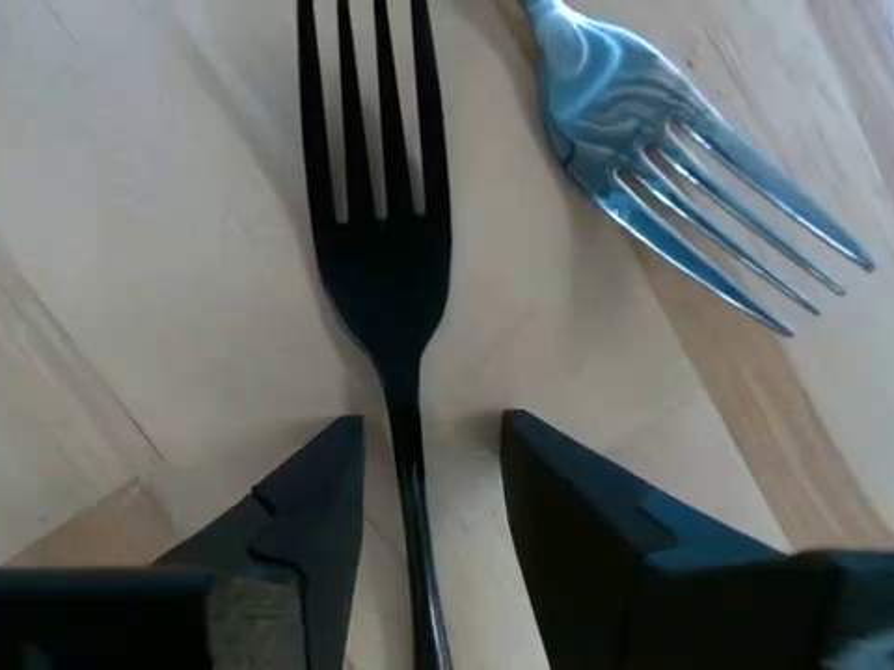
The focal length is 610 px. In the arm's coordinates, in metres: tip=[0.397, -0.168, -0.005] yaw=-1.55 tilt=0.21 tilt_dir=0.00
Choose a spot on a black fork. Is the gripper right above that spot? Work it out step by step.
Black fork: pixel (380, 280)
Spot straight below the gripper: (433, 431)
Error right in the picture ≈ -0.009 m
Error up in the picture ≈ 0.028 m
Picture right, in the arm's axes = (cos(yaw), sin(yaw)) = (cos(-1.55), sin(-1.55)) = (0.021, -1.000)
Picture up, in the arm's axes = (-sin(yaw), cos(yaw)) = (1.000, 0.021)
Move = error right × picture right + error up × picture up = -0.009 × (0.021, -1.000) + 0.028 × (1.000, 0.021) = (0.028, 0.010) m
Goal = tip + move = (0.397, -0.168) + (0.028, 0.010) = (0.425, -0.158) m
Distance to move = √(0.028² + 0.010²) = 0.030 m
Lined up (within 0.02 m)? 0.030 ≥ 0.02, so no
